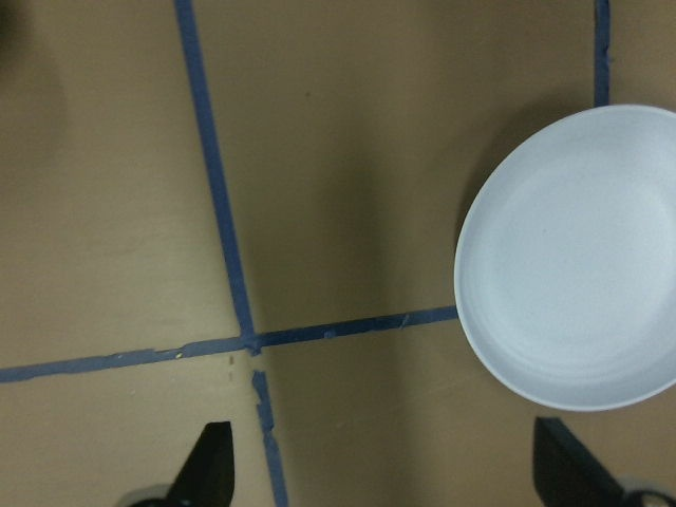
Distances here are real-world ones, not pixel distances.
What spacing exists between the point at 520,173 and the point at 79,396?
32.2 centimetres

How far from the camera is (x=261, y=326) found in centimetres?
32.6

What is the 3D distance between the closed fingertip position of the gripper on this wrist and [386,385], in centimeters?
18.8

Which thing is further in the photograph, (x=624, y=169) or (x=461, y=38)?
(x=624, y=169)

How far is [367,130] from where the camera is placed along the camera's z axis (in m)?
0.301

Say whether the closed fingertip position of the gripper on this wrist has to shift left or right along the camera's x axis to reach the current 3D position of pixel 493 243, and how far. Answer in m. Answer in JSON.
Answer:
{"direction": "right", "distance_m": 0.087}

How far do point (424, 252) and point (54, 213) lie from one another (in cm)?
23.2

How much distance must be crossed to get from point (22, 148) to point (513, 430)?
37.6cm

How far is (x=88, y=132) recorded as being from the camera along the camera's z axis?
11.36 inches

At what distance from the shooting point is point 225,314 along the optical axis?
0.322 m

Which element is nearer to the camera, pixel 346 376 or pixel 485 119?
pixel 485 119

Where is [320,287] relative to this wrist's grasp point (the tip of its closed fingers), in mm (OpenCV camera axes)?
(-26, -36, 163)

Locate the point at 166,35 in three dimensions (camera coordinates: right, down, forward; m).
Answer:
(-0.100, -0.126, 0.279)

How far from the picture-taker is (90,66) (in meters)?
0.280

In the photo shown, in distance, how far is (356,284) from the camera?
32.5cm

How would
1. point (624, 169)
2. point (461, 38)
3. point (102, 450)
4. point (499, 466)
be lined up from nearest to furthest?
point (461, 38), point (624, 169), point (102, 450), point (499, 466)

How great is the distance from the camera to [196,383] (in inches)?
13.07

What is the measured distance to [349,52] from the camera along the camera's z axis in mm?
290

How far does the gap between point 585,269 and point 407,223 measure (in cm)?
12.7

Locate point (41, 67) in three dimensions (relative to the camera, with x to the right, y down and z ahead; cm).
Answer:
(-17.0, -10.7, 27.8)

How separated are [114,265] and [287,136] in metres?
0.136

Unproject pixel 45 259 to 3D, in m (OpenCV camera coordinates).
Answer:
(-0.184, 0.002, 0.304)

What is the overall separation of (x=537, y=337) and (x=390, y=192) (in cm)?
14.5

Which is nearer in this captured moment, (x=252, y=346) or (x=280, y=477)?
(x=252, y=346)

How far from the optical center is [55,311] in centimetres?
31.3

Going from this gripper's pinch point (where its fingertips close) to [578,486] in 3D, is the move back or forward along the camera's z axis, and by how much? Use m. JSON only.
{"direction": "back", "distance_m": 0.042}

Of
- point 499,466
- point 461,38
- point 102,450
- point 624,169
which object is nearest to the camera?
point 461,38
